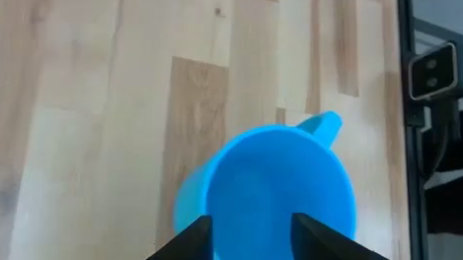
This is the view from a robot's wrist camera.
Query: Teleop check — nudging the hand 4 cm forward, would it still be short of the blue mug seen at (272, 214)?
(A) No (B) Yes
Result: B
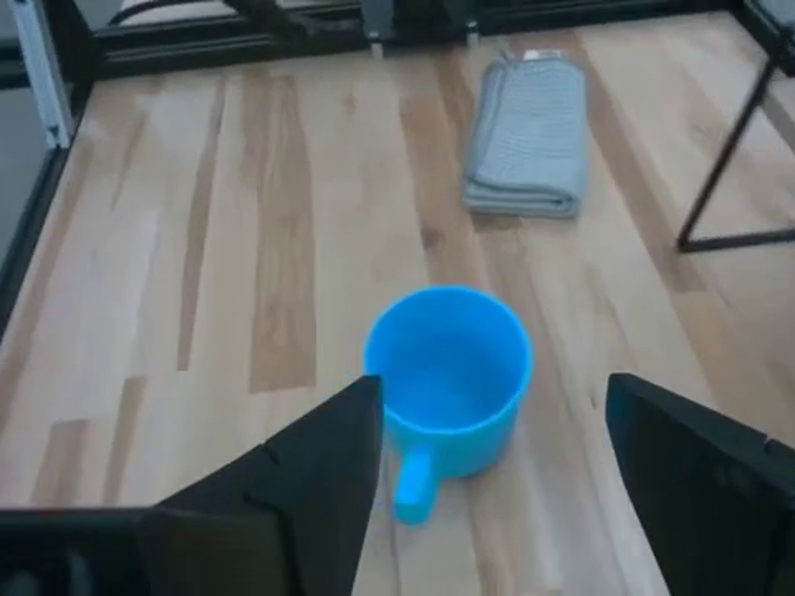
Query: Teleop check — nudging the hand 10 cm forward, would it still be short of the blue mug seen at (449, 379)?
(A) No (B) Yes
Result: B
